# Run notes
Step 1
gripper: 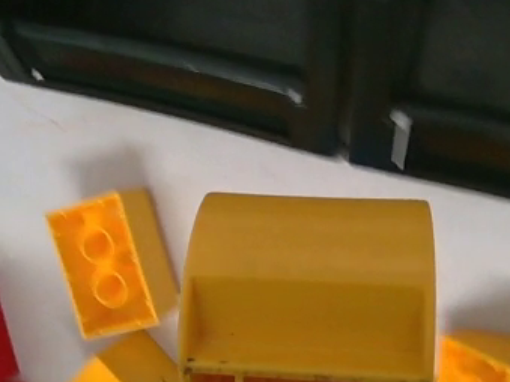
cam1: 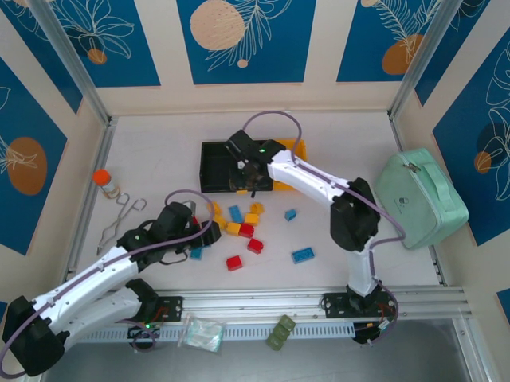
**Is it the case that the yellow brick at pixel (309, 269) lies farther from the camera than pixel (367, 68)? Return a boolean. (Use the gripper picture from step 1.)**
false

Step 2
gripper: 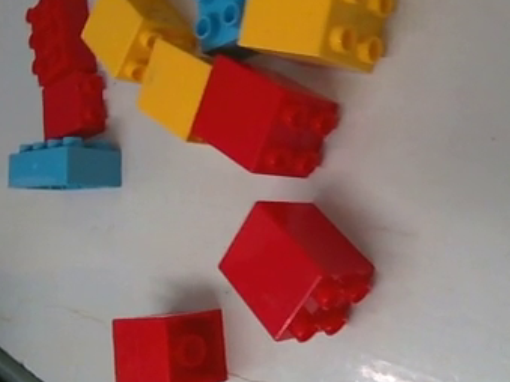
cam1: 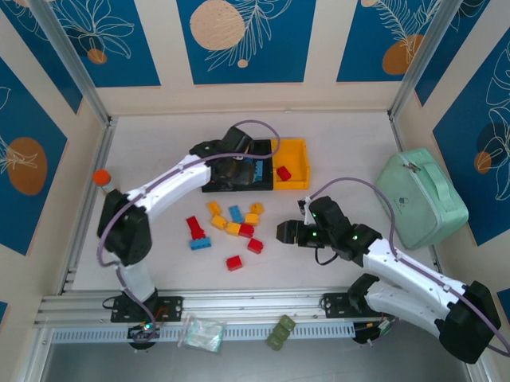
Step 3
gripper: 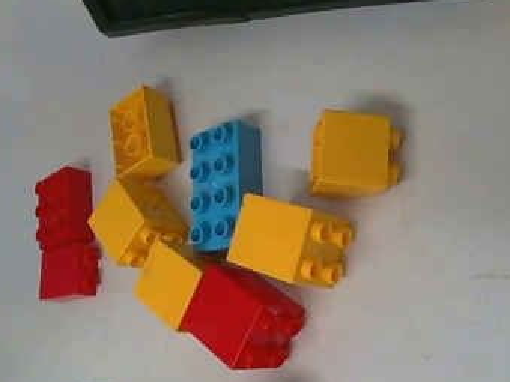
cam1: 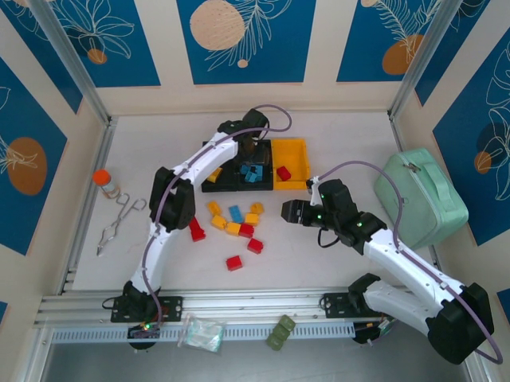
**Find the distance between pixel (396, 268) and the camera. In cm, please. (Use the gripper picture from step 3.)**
24.3

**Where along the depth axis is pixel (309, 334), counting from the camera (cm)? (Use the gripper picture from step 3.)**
26.4

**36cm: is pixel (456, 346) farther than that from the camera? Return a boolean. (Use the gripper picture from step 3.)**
false

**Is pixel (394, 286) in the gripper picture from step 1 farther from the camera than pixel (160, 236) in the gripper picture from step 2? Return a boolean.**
false

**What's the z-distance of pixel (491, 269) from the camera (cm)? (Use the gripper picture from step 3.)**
21.8

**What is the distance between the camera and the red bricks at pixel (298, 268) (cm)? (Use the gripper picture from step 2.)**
19.2

